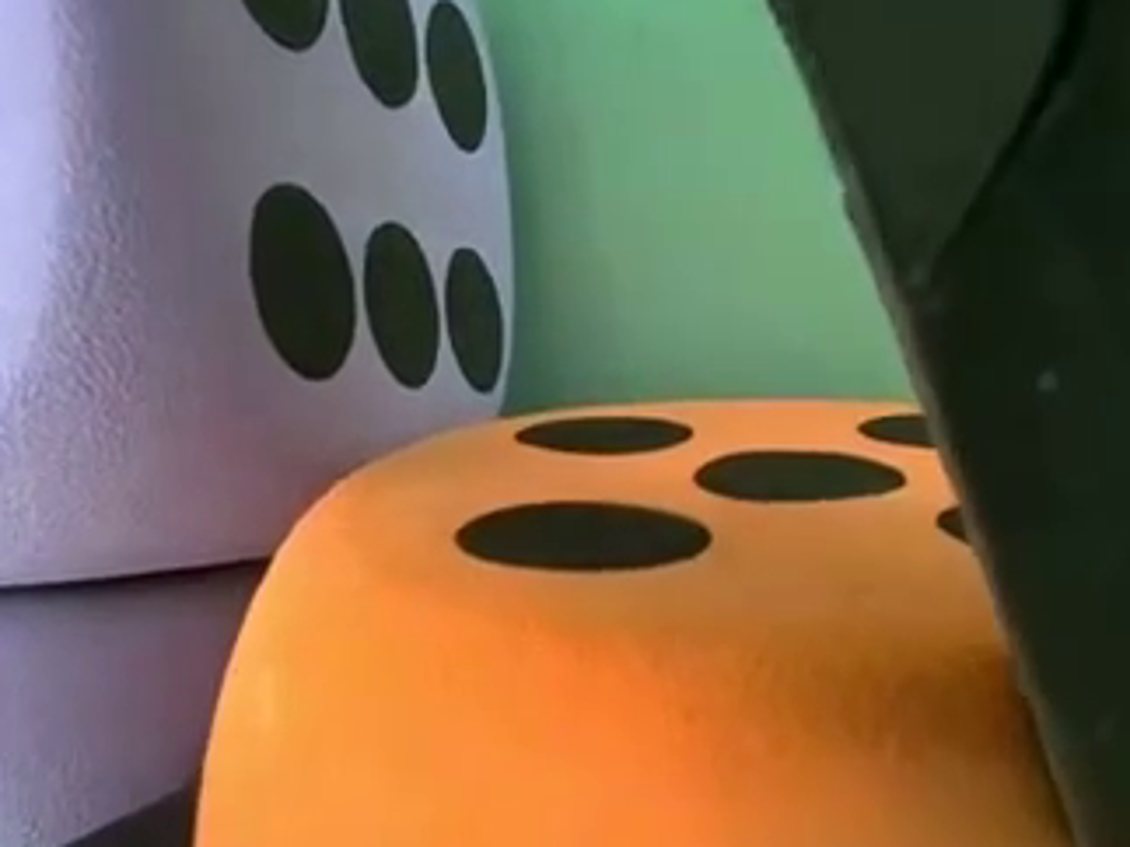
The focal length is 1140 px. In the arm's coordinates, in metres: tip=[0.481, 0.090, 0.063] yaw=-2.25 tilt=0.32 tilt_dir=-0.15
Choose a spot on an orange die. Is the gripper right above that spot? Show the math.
Orange die: at (694, 792)
Spot straight below the gripper: (771, 751)
Error right in the image ≈ 0.000 m
Error up in the image ≈ 0.010 m (measured parallel to the ground, though from here the point appears below the landing spot)
Image right, in the arm's axes = (cos(yaw), sin(yaw)) = (cos(-2.25), sin(-2.25)) = (-0.628, -0.778)
Image up, in the arm's axes = (-sin(yaw), cos(yaw)) = (0.778, -0.628)
Move = error right × image right + error up × image up = 0.000 × (-0.628, -0.778) + 0.010 × (0.778, -0.628) = (0.008, -0.006) m
Target = tip + move = (0.481, 0.090) + (0.008, -0.006) = (0.489, 0.084) m
Distance to move = √(0.008² + (-0.006)²) = 0.010 m
Lined up (within 0.02 m)? 0.010 < 0.02, so yes
